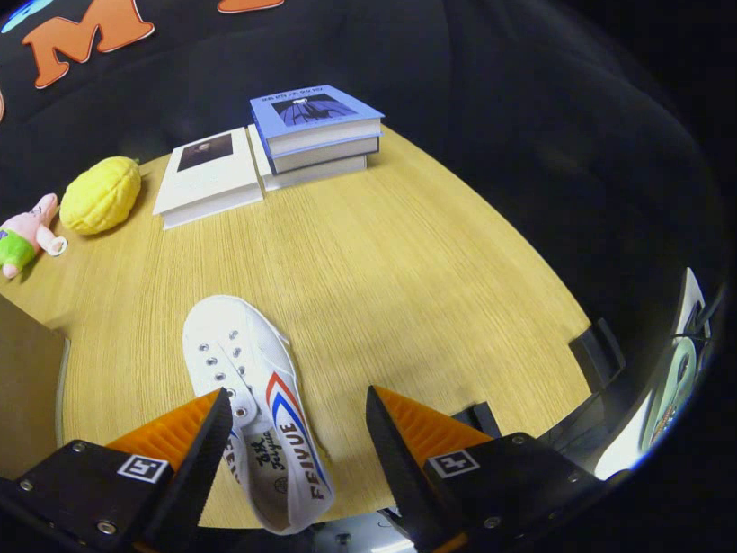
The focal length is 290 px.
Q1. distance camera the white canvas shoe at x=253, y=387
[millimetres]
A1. Approximately 180 mm

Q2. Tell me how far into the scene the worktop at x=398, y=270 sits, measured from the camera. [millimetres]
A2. Approximately 303 mm

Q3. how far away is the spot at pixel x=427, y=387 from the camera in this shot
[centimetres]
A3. Approximately 22.4 cm

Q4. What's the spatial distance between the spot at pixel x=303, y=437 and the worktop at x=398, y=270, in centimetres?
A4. Approximately 20.2 cm

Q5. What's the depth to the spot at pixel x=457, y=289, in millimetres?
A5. Approximately 287 mm

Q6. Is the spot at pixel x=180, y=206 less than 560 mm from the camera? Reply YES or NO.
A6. YES

